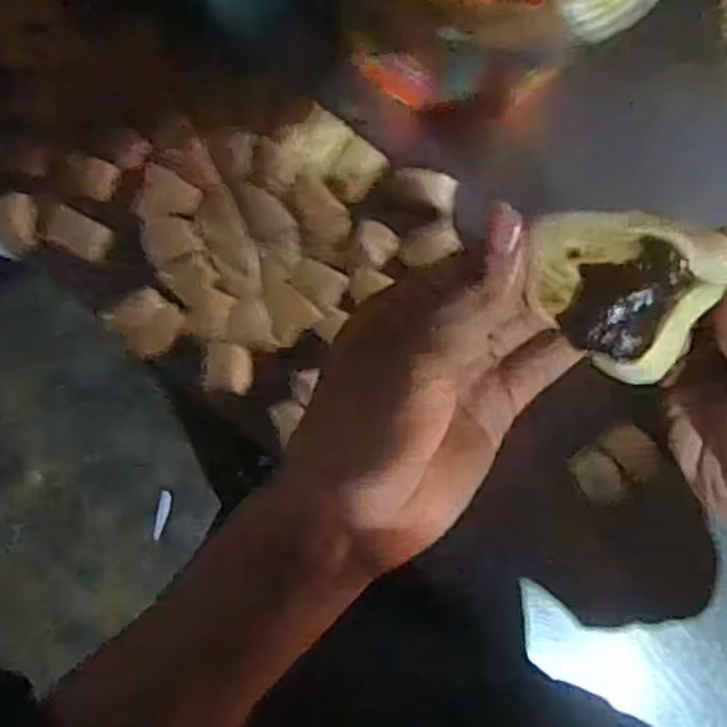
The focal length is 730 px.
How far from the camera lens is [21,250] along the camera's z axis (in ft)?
1.786

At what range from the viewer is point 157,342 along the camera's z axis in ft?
1.764

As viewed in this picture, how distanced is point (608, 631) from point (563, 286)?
41.5 cm

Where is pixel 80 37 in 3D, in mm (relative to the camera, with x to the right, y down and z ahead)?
(-215, -246, 554)

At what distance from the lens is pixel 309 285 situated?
546 mm

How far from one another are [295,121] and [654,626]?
0.468 meters

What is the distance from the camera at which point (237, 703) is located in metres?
0.310

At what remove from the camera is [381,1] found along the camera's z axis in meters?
0.521

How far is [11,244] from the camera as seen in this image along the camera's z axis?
54.2 cm

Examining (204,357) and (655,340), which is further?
(204,357)

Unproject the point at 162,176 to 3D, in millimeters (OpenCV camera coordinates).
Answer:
(-149, -138, 538)

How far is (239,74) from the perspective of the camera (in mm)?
555

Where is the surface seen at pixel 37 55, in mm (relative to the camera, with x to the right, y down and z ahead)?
(-245, -231, 548)

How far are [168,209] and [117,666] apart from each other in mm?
333

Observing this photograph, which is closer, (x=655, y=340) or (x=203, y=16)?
(x=655, y=340)

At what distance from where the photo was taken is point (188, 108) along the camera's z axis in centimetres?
55.1

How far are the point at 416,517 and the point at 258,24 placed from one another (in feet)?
1.440

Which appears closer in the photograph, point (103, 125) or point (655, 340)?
point (655, 340)

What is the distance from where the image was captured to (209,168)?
0.539m

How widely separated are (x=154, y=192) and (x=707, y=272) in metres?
0.418

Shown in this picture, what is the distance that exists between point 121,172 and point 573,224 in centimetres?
41.2
